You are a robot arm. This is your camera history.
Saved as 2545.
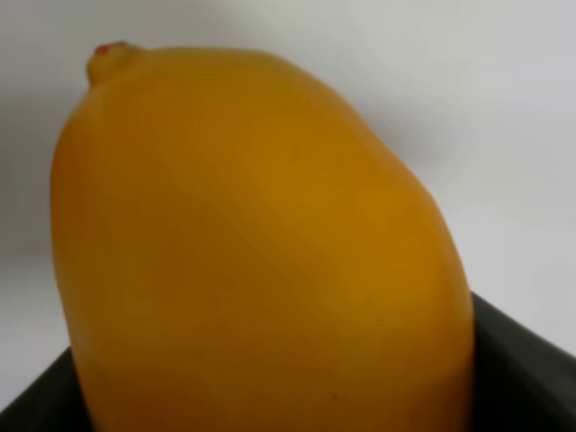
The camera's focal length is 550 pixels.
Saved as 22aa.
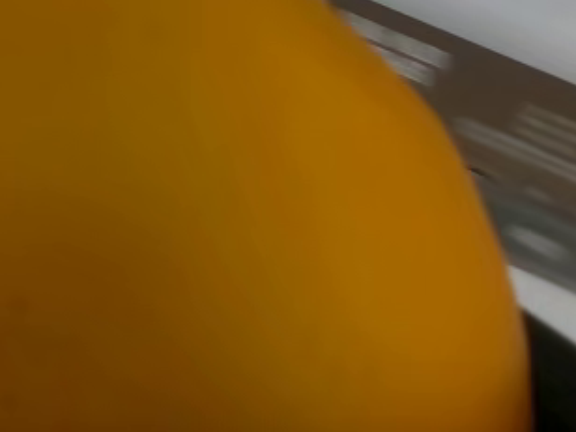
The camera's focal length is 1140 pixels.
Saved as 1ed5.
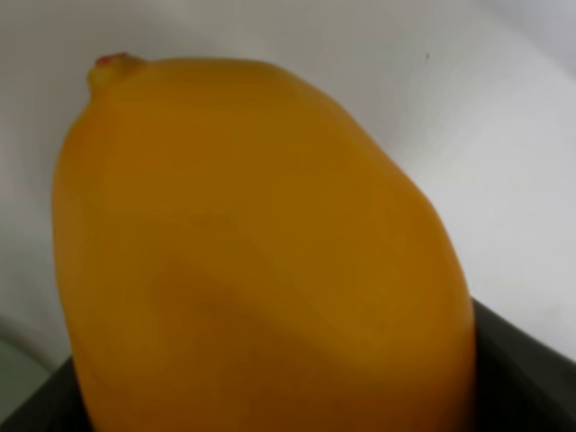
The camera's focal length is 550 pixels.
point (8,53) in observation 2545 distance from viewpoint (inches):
5.5
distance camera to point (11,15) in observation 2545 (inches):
5.4
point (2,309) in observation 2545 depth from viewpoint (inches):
6.1
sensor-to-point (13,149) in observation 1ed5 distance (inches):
5.2
